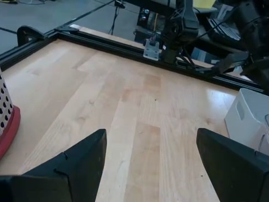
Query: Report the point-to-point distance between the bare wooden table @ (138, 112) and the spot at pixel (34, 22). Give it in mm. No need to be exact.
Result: 3269 millimeters.
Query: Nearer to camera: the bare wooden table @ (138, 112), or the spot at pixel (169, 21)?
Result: The bare wooden table @ (138, 112).
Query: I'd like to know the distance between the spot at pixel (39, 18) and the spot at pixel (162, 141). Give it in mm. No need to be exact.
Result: 3605 millimeters.
